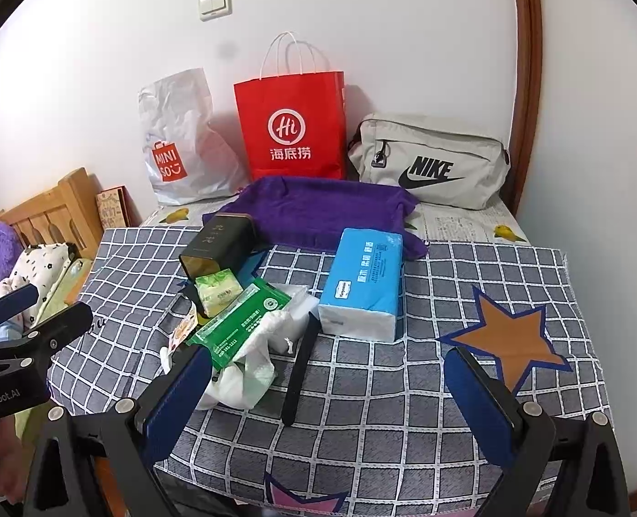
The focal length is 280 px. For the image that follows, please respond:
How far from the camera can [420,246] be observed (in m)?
0.442

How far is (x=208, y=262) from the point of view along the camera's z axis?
38.8cm

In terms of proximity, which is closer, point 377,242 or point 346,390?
point 346,390

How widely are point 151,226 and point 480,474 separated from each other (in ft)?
2.498

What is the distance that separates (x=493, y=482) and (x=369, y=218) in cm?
48.1

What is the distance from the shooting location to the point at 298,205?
0.595m

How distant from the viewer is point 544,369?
0.809ft

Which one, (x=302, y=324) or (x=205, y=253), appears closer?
(x=302, y=324)

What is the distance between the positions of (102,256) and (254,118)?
48.0cm

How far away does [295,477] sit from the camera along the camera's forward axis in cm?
20.5

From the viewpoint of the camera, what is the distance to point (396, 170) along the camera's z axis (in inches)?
22.16

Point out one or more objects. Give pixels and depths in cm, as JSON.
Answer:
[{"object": "white cloth", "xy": [249, 368], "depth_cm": 28.5}, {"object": "black strip", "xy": [301, 368], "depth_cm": 30.0}]

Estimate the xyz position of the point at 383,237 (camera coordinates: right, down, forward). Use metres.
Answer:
(0.092, -0.031, 0.391)

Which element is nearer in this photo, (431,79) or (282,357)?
(282,357)

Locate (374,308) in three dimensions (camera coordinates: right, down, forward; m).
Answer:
(0.061, 0.054, 0.299)

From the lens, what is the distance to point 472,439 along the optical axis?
8.25 inches

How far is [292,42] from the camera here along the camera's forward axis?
0.544 meters

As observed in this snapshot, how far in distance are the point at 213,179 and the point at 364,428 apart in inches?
23.53
